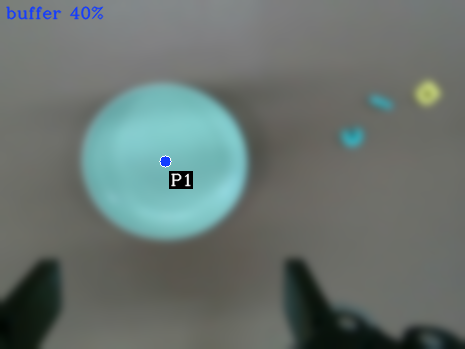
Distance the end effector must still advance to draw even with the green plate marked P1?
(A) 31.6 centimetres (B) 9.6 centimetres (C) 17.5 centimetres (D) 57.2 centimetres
A
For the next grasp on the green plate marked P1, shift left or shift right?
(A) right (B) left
B
